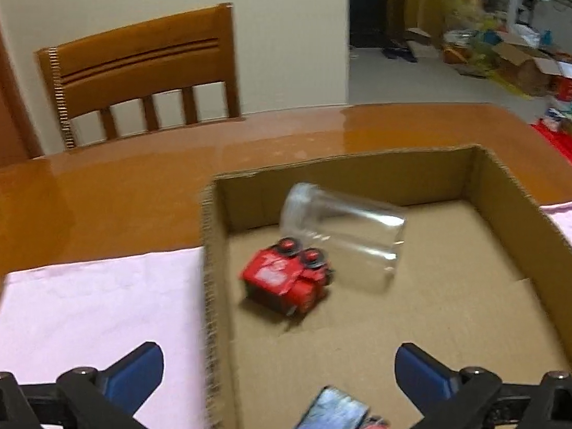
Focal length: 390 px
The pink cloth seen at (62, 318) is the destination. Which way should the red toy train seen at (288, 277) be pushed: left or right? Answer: left
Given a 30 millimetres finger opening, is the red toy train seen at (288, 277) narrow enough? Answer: no
